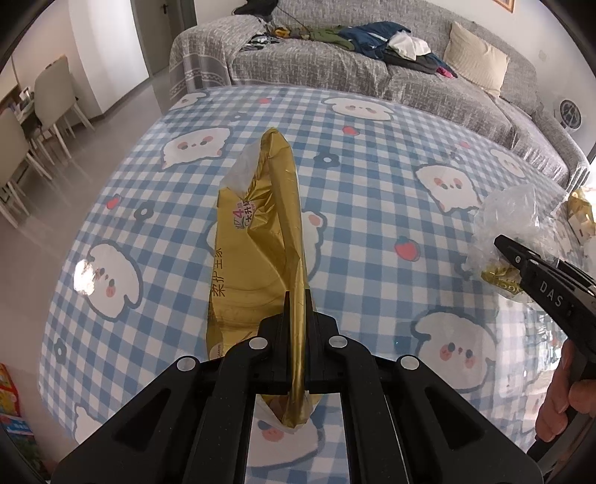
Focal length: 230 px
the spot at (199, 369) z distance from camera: 6.2 cm
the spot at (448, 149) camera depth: 27.9 cm
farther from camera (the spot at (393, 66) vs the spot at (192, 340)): the spot at (393, 66)
